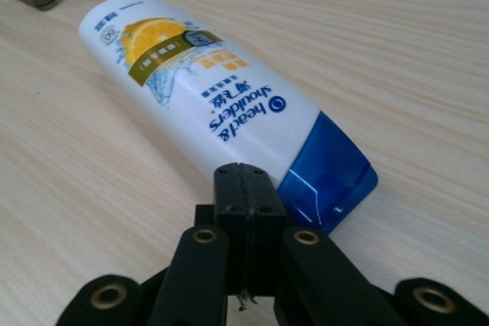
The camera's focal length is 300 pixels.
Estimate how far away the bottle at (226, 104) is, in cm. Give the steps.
Actual size ≈ 5.3 cm
Edges: (181, 149), (265, 66)
Size in the image = √((265 − 181)² + (149 − 66)²) = 118 px
Depth = focal length × actual size ÷ size in the image = 300 × 5.3 ÷ 118 = 13.5 cm
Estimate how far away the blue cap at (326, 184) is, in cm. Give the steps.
Actual size ≈ 2.5 cm
Edges: (298, 156), (351, 209)
Size in the image = √((351 − 298)² + (209 − 156)²) = 75 px
Depth = focal length × actual size ÷ size in the image = 300 × 2.5 ÷ 75 = 10.0 cm
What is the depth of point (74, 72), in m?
0.194
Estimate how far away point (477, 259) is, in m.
0.114
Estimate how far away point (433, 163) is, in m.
0.135
